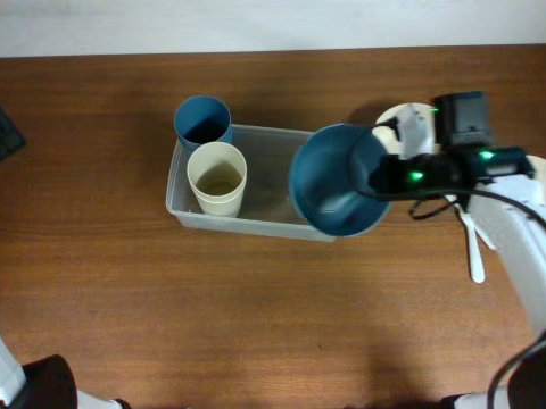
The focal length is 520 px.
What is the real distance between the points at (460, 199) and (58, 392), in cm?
45.8
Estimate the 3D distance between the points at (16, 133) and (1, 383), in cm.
28.5
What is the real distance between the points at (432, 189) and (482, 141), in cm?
9.3
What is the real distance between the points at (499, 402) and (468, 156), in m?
0.27
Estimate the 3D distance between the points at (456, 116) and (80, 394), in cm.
54.2
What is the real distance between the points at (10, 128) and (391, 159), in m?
0.47
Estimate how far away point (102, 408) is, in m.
0.64
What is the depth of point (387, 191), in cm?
72.2
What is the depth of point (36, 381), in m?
0.42
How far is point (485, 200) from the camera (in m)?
0.54
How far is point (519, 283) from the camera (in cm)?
50.3
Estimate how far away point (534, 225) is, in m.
0.50
